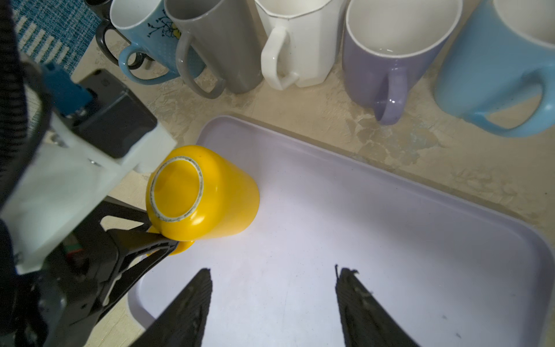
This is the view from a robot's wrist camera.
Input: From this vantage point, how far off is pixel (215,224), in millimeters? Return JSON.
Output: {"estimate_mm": 162}
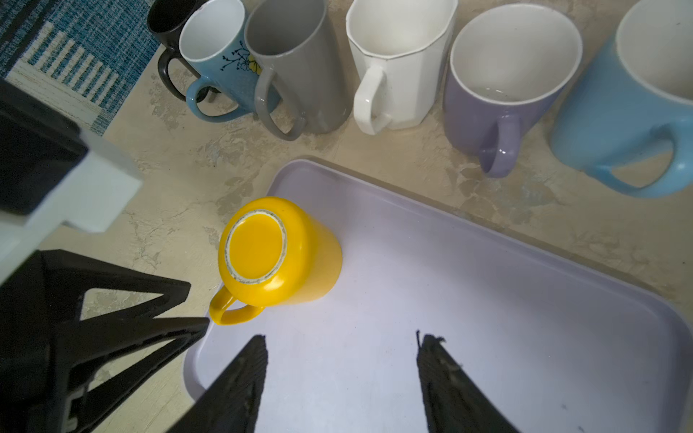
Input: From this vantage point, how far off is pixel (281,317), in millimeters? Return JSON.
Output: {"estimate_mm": 260}
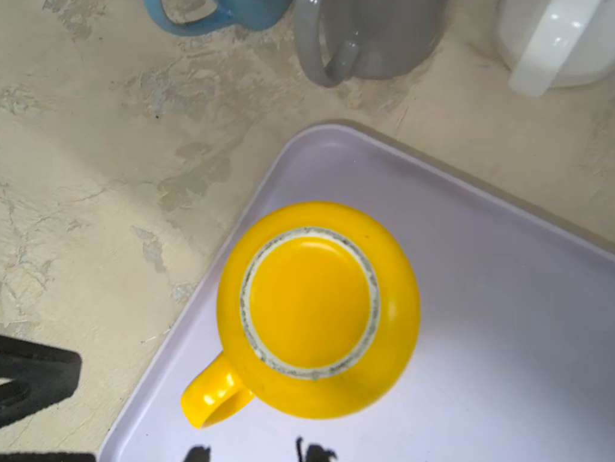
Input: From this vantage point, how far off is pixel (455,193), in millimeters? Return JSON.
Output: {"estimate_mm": 246}
